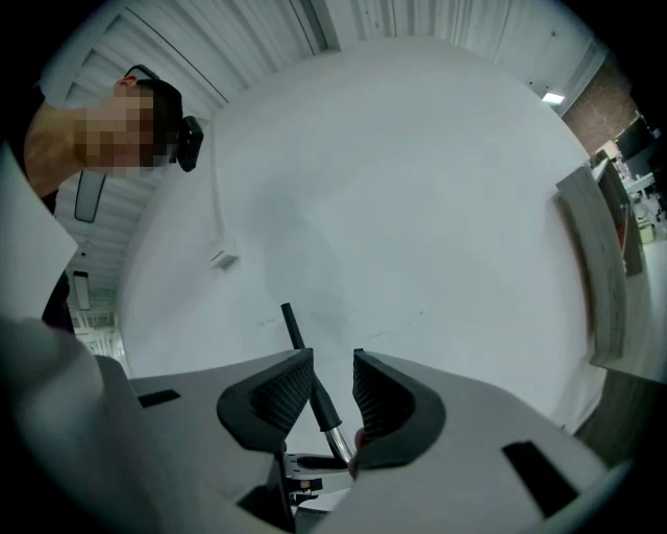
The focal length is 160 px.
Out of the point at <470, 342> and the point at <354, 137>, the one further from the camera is the point at <354, 137>.
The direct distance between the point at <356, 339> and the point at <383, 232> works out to 10.1in.
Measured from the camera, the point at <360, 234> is 14.4in away.
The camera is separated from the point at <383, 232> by 13.9in.
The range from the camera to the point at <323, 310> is 14.5in.
